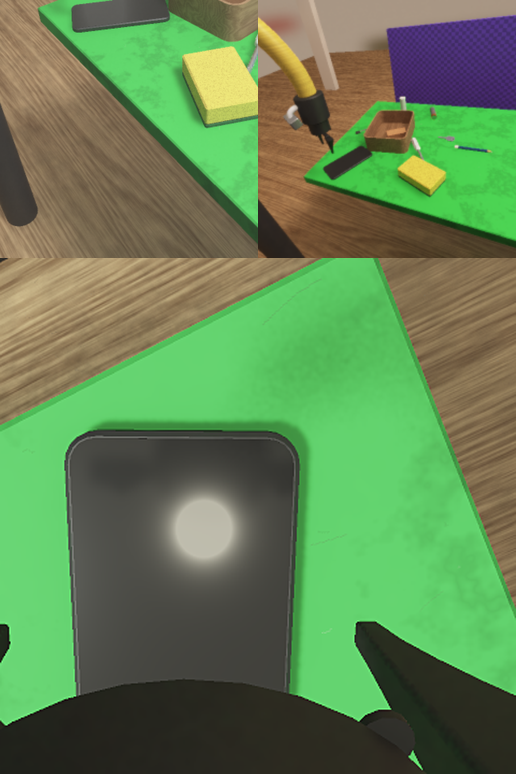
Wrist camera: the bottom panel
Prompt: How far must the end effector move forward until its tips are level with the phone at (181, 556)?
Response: Roughly 75 millimeters.

